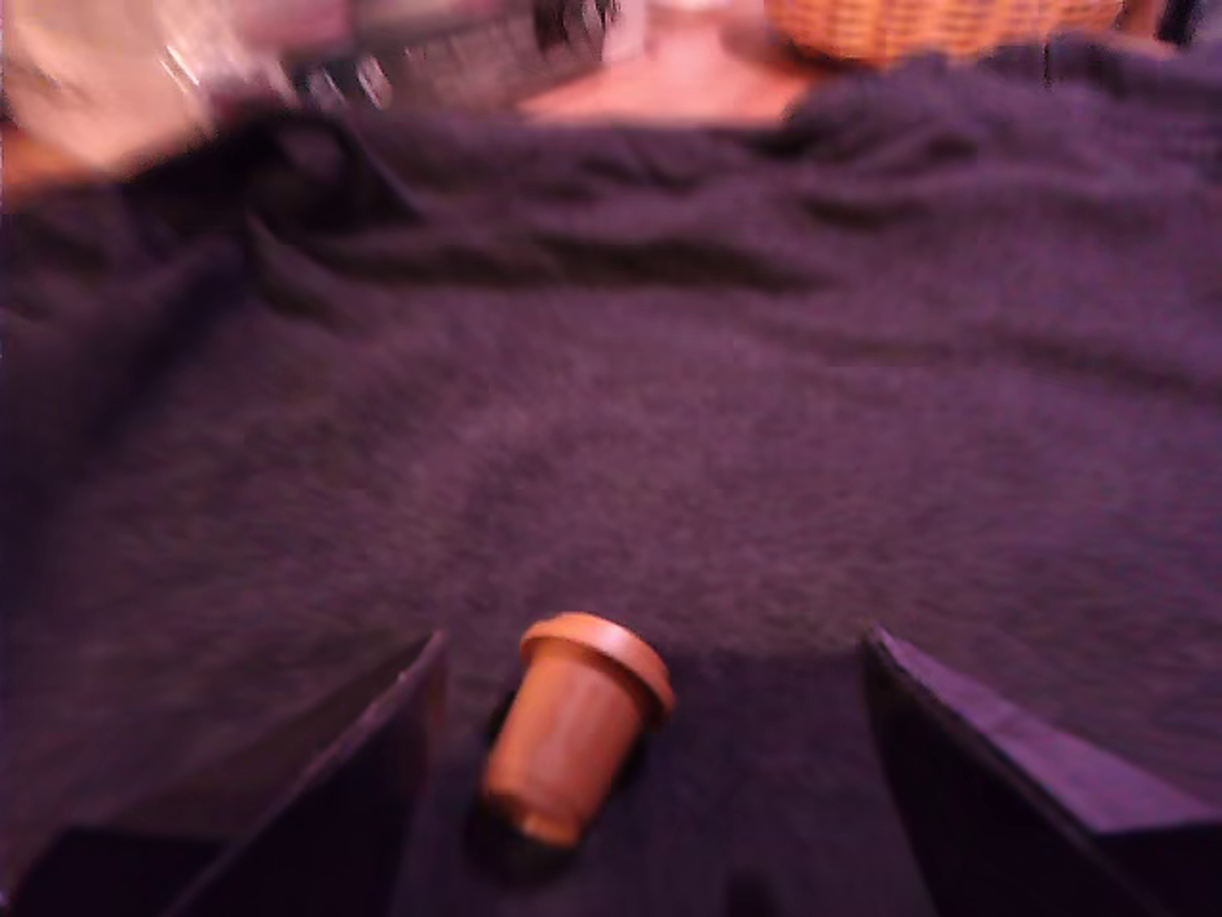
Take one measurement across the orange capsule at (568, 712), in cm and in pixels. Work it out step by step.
Real size: about 3.7 cm
Edges: (500, 809), (627, 630)
Apparent size = sqrt((627 - 500)^2 + (809 - 630)^2) = 219 px
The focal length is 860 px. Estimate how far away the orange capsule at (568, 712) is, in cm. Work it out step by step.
Distance = focal length * real size / apparent size = 860 * 3.7 / 219 = 14.5 cm
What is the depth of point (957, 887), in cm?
9.8
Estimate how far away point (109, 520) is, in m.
0.199
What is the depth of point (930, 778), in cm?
10.3
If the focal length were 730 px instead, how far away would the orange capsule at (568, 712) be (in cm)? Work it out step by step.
Distance = focal length * real size / apparent size = 730 * 3.7 / 219 = 12.3 cm
